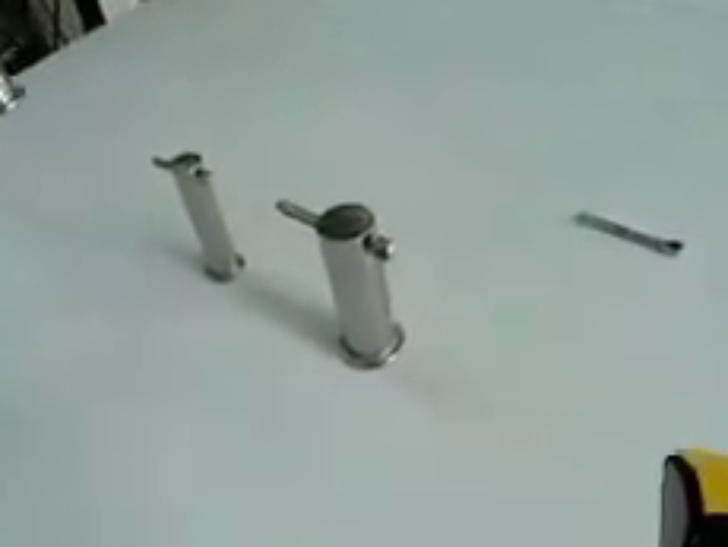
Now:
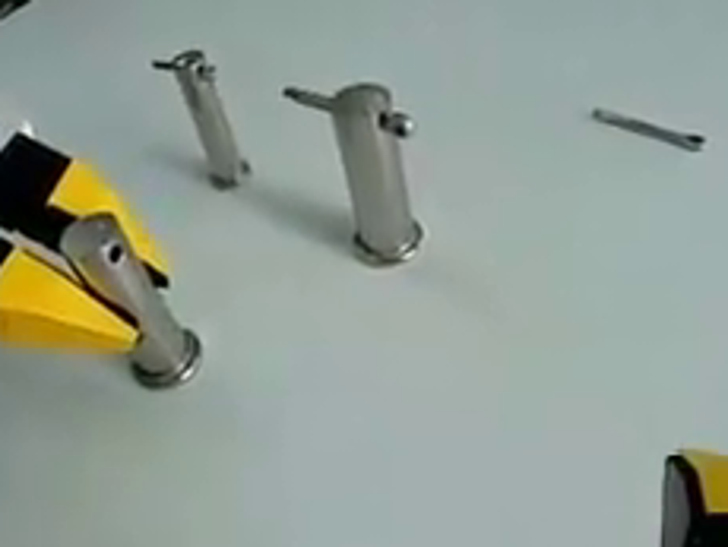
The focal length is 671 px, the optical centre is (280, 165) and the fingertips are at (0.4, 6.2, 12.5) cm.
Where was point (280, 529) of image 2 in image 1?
out of view
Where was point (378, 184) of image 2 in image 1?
[362, 297]
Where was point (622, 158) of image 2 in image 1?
[602, 262]
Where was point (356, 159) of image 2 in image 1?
[341, 273]
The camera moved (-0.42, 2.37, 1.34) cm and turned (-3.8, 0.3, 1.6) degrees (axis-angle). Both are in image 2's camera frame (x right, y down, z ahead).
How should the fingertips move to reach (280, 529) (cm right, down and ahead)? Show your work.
In image 1: out of view, so can't triangulate
Estimated depth: about 16.8 cm
Right of the camera: about 0.0 cm
Down from the camera: about 10.2 cm
From the fingertips = (right, down, depth) - fingertips = (0.0, 10.2, 16.8) - (0.4, 6.2, 12.5) = (-0.4, 4.0, 4.3) cm
Would the fingertips close on that exact spot? no
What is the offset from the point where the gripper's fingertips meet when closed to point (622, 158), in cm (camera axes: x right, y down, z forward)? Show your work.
In image 1: (602, 262)
Lens distortion: too large to triangulate
Estimated depth: about 24.7 cm
Right of the camera: about 13.9 cm
Down from the camera: about -0.3 cm
From the fingertips = (right, down, depth) - fingertips = (13.9, -0.3, 24.7) - (0.4, 6.2, 12.5) = (13.5, -6.5, 12.2) cm
Would the fingertips close on that exact spot? no
